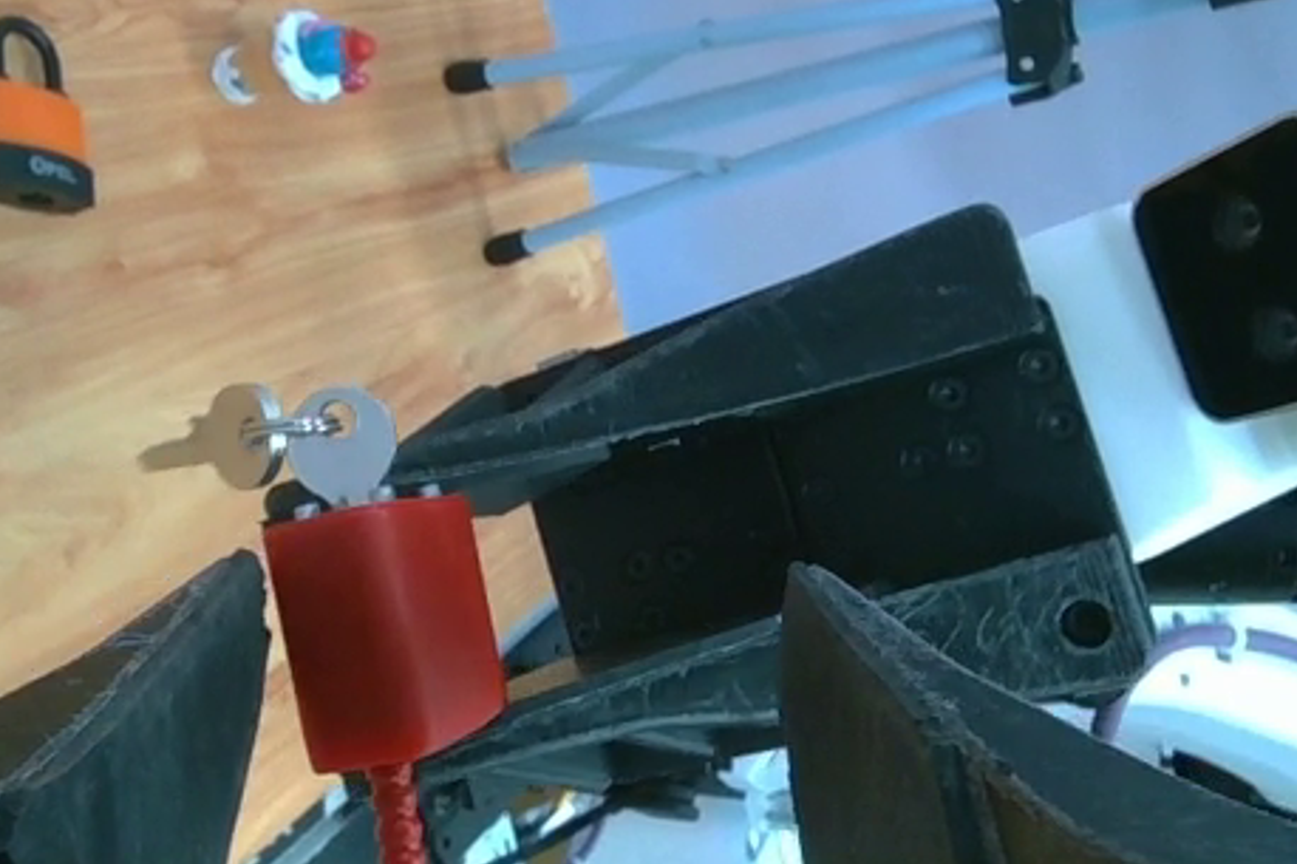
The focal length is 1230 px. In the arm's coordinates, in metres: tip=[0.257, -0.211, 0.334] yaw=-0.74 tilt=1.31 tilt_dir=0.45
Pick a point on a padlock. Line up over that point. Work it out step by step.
Padlock: at (29, 174)
Spot straight below the gripper: (469, 579)
Error right in the image: about 0.113 m (as if seen from straight overhead; perspective puts the point's pixel left of the landing spot)
Error up in the image: about 0.173 m
Image right, in the arm's axes = (cos(yaw), sin(yaw)) = (cos(-0.74), sin(-0.74)) = (0.738, -0.674)
Image up, in the arm's axes = (-sin(yaw), cos(yaw)) = (0.674, 0.738)
Move = error right * image right + error up * image up = 0.113 * (0.738, -0.674) + 0.173 * (0.674, 0.738) = (0.200, 0.052) m
Target = tip + move = (0.257, -0.211) + (0.200, 0.052) = (0.457, -0.159) m
Length of the move = sqrt(0.200^2 + 0.052^2) = 0.207 m
Lined up before moving (within 0.02 m)? 0.207 >= 0.02, so no
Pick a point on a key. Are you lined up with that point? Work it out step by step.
Key: at (338, 457)
Spot straight below the gripper: (469, 579)
Error right in the image: about -0.009 m
Error up in the image: about 0.015 m
Image right, in the arm's axes = (cos(yaw), sin(yaw)) = (cos(-0.74), sin(-0.74)) = (0.738, -0.674)
Image up, in the arm's axes = (-sin(yaw), cos(yaw)) = (0.674, 0.738)
Move = error right * image right + error up * image up = -0.009 * (0.738, -0.674) + 0.015 * (0.674, 0.738) = (0.003, 0.017) m
Target = tip + move = (0.257, -0.211) + (0.003, 0.017) = (0.260, -0.194) m
Length of the move = sqrt(0.003^2 + 0.017^2) = 0.017 m
Lined up (within 0.02 m)? 0.017 < 0.02, so yes
